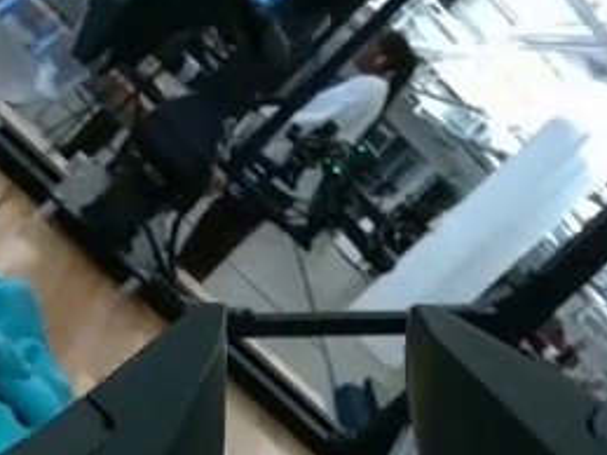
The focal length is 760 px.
Q: how far away is the point at column 486, row 78 from the point at column 221, row 367
[A] 41.057 meters [B] 4.679 meters [C] 9.651 meters [D] 19.906 meters
A: B
Q: Which is nearer to us in this shot, the point at column 101, row 451 or the point at column 357, row 451?
[A] the point at column 357, row 451 [B] the point at column 101, row 451
A: B
Q: What is the distance between the camera and the point at column 486, row 78?
[A] 8.048 meters [B] 4.549 meters [C] 2.571 meters [D] 14.237 meters
A: B
Q: Is the point at column 181, row 352 nearer to the camera than the point at column 29, row 158, or the other way round?
[A] the point at column 29, row 158 [B] the point at column 181, row 352
A: B
